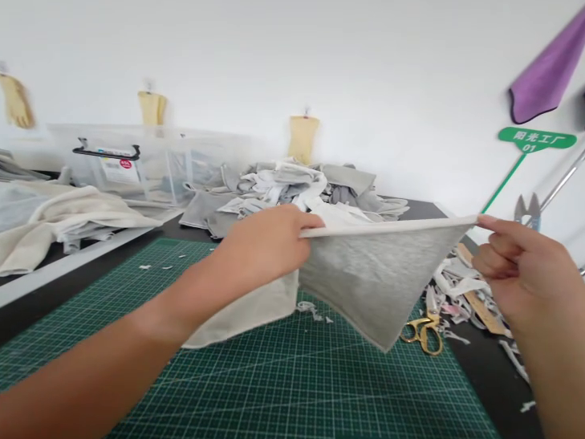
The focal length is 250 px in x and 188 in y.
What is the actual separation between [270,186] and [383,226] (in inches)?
20.29

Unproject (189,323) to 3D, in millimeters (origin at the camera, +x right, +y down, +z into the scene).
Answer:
(-75, 103, 185)

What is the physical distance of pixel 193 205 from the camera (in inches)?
29.95

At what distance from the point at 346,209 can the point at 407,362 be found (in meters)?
0.508

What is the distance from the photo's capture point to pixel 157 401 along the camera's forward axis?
0.276 meters

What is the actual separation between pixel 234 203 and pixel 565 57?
51.66 inches

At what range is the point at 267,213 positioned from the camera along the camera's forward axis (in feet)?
0.834

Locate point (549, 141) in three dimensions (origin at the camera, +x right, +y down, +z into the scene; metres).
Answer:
(1.159, -0.463, 1.036)

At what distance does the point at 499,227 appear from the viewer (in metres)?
0.235

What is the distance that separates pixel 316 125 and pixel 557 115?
99.2 cm

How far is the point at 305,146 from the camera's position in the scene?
47.73 inches

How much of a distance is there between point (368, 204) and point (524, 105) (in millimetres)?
851

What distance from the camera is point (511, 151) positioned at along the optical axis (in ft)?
3.523

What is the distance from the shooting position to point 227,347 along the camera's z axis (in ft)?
1.137

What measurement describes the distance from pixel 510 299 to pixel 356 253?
15.8 cm

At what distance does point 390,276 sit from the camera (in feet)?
0.970

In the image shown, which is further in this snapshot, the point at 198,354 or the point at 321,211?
the point at 321,211

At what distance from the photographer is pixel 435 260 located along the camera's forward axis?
0.917 feet

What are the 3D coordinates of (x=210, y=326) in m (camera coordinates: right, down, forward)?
(-0.095, 0.168, 0.292)
